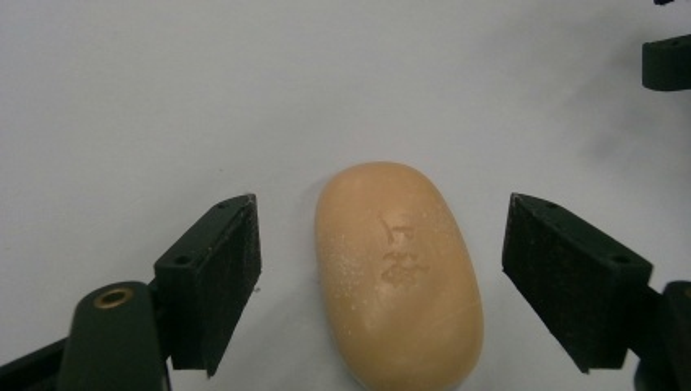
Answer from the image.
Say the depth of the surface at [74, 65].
8.1 in
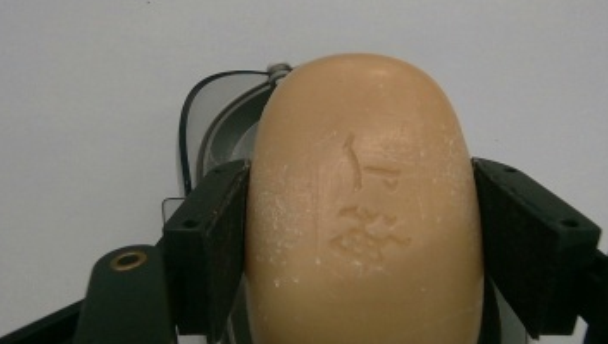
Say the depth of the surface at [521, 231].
2.9 in
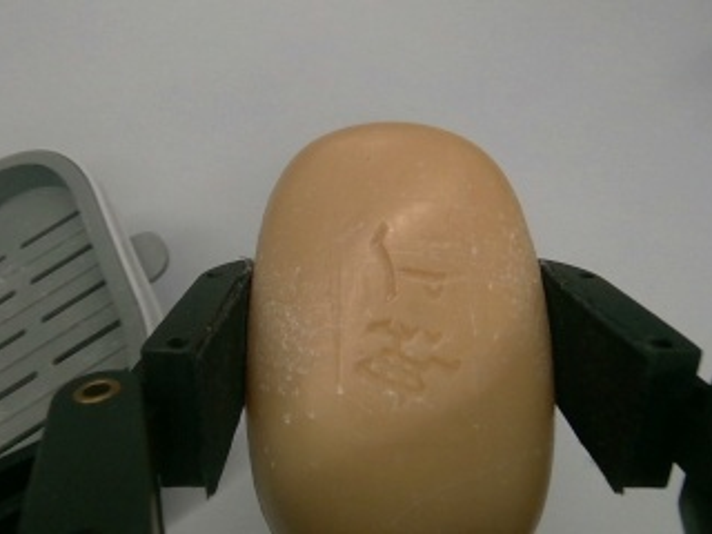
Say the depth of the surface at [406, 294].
3.0 in
